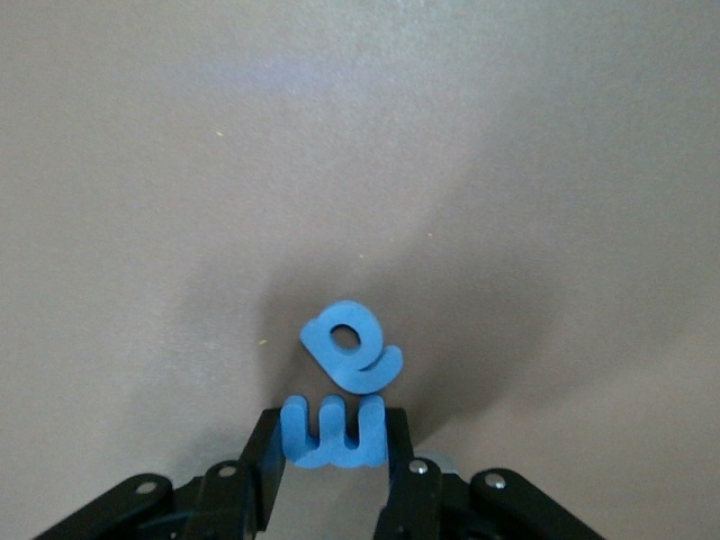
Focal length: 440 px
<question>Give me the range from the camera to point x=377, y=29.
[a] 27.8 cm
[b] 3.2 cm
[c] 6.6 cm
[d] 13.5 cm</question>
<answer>d</answer>
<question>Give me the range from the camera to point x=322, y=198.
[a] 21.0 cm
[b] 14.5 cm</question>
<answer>b</answer>
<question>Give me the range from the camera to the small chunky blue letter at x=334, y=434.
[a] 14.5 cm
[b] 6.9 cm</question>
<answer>a</answer>
